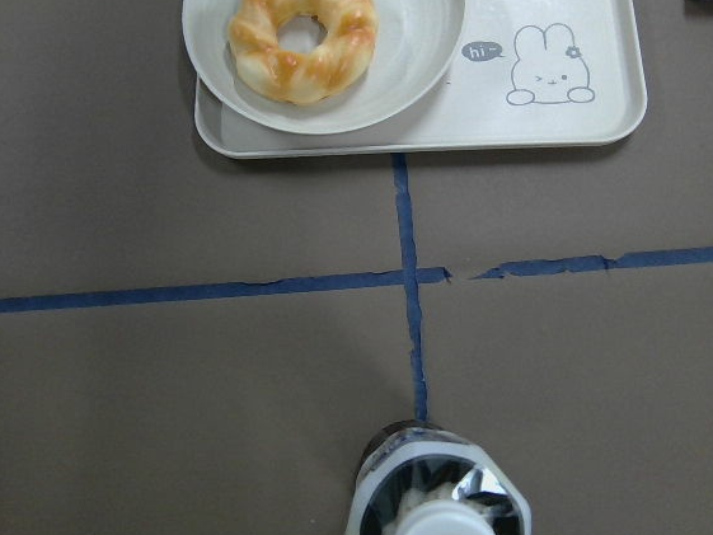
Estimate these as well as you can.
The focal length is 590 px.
Measured from the camera, the surface at x=562, y=272 is 38.4cm away.
Measured from the camera, the surface at x=141, y=423 is 37.4cm away.
From where the picture was taken, the surface at x=707, y=341 is about 37.1cm away.
Of the surface at x=597, y=507 and the surface at x=468, y=71, the one sitting further away is the surface at x=468, y=71.
